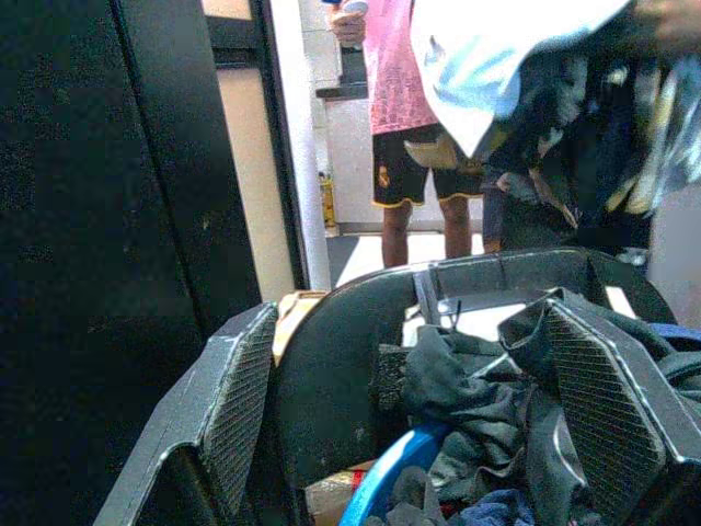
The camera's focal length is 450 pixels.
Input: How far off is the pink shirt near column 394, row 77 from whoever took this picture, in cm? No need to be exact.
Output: 109 cm.
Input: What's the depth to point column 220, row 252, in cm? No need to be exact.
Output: 33 cm.
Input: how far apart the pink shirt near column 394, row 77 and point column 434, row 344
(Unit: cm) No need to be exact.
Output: 94 cm.
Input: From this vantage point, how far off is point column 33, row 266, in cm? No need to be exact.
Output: 19 cm.
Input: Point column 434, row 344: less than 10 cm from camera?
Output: No.
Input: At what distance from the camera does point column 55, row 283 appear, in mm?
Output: 197 mm.
